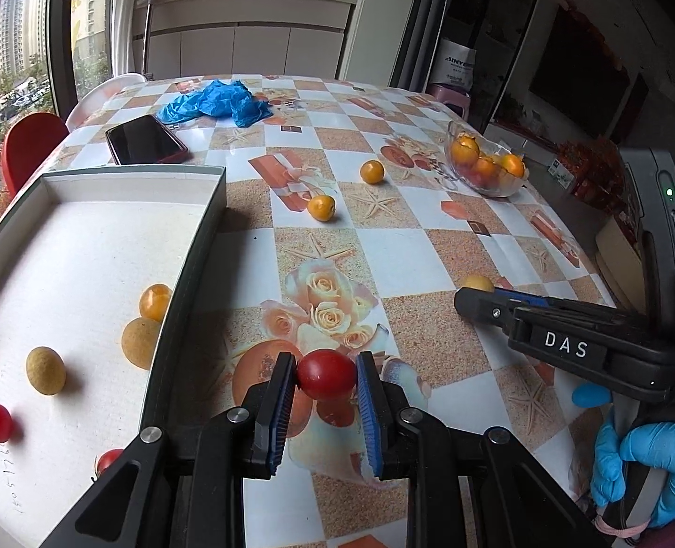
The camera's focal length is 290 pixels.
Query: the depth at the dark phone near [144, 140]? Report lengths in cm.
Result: 25.0
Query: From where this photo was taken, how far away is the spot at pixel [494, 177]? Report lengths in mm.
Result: 290
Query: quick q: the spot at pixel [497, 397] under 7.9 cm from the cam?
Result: No.
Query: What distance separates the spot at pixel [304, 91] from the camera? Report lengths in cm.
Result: 45.4
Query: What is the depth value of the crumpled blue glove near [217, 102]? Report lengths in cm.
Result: 30.9
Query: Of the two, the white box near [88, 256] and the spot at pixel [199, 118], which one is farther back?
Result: spot at pixel [199, 118]
